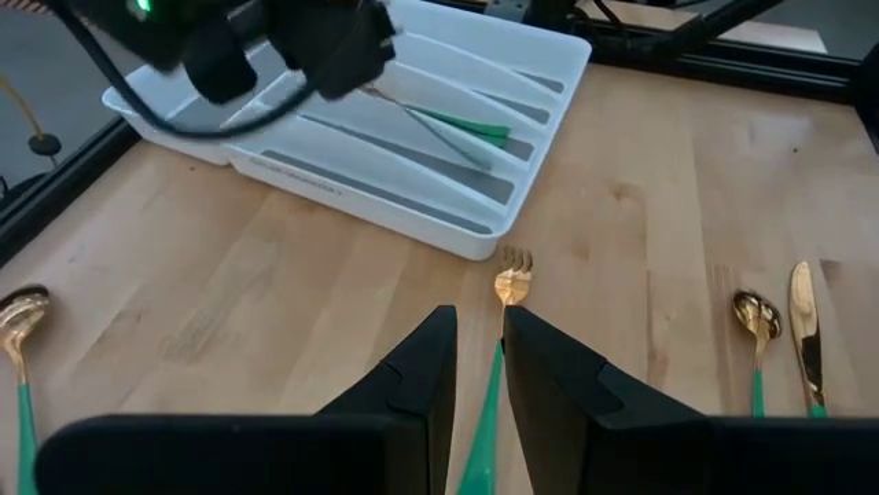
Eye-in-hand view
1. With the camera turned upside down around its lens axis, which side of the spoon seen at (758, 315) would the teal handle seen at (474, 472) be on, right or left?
right
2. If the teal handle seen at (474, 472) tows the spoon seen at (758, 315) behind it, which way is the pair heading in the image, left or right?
left
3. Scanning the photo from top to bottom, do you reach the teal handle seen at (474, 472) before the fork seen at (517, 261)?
no
